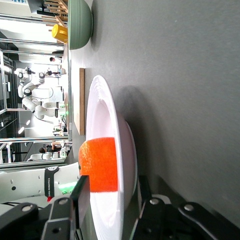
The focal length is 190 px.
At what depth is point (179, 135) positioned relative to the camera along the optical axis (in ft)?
0.453

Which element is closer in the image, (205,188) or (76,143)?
(205,188)

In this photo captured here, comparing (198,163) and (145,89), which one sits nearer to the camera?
(198,163)

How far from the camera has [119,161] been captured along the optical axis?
0.497 feet

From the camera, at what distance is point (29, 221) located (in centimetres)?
10.5

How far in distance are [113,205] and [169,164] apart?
13.6 cm

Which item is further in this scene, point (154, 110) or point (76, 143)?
point (76, 143)

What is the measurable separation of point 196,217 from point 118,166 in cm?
6.6

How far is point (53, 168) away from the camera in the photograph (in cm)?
81.8

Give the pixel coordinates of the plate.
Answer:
[110, 115]

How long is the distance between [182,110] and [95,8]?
1.339ft

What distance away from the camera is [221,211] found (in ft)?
0.336

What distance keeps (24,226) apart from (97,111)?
8.10 inches

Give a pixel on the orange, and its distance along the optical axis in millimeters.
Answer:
[100, 164], 192 millimeters

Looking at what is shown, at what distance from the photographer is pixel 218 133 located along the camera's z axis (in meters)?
0.103

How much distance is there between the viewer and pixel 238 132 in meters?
0.092

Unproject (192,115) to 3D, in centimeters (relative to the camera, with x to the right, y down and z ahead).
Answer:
(4.6, -0.3, 12.4)

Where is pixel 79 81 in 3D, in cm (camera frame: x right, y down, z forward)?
(-14.0, -13.1, 66.5)

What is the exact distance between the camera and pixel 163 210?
4.29 inches
